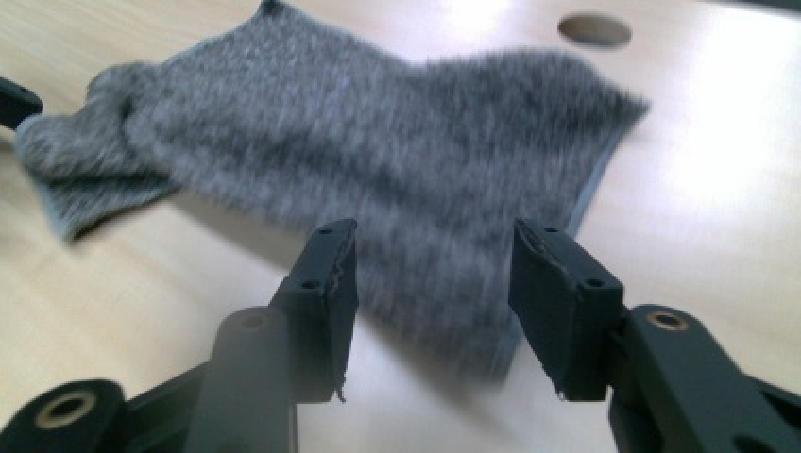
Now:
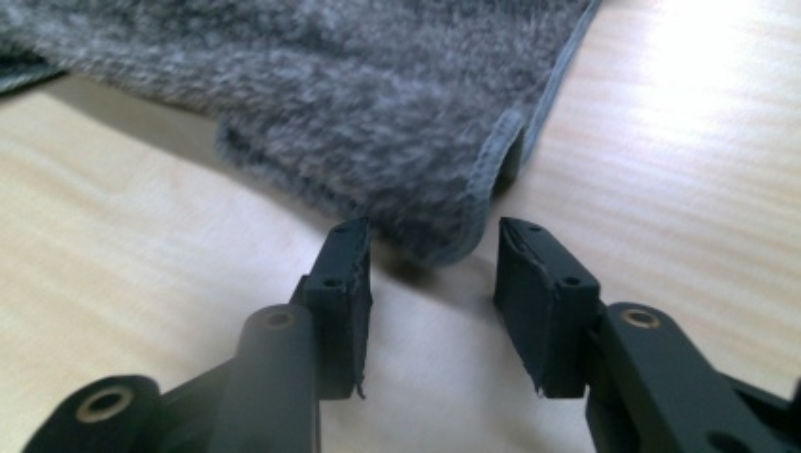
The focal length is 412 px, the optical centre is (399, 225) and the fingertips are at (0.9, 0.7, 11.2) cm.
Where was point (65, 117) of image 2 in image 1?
[186, 226]
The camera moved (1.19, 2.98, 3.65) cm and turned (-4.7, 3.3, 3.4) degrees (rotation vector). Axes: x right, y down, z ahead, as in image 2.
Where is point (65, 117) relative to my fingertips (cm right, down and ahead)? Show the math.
In image 1: (186, 226)
Lens distortion: small
With the camera's turn undone = (186, 226) rotated by (4.7, -3.3, -3.4) degrees = (154, 205)
Disparity in x = 154 − 65 = 89 px
Pixels from centre = 154 − 399 = -245 px
Depth = (focal length × move right − pixels from centre × move ahead) / disparity = (412 × 1.19 − (-245) × 3.65) / 89 = (490.28 − (-894.25)) / 89 = 1384.53 / 89 = 15.6 cm
Right of the camera = (x − centre x) × depth / focal length = (65 − 399) × 15.6 / 412 = -12.6 cm
Down from the camera = (y − centre y) × depth / focal length = (117 − 225) × 15.6 / 412 = -4.1 cm
Offset = (right, down, depth) − fingertips = (-12.6, -4.1, 15.6) − (0.9, 0.7, 11.2) = (-13.5, -4.8, 4.4) cm
Between the fingers? no
